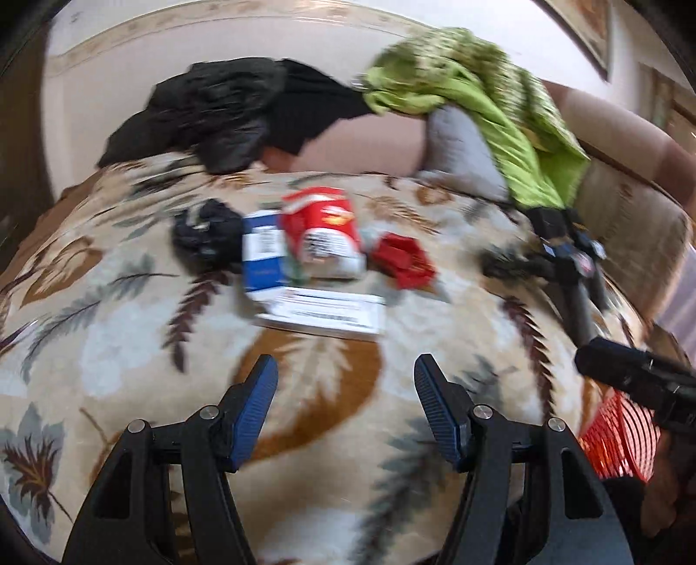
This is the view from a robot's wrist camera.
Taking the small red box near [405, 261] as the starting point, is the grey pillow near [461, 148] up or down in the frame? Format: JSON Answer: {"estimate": "up"}
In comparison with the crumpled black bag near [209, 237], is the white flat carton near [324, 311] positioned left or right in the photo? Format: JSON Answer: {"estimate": "right"}
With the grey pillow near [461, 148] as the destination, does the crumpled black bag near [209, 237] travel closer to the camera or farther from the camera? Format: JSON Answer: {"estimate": "farther"}
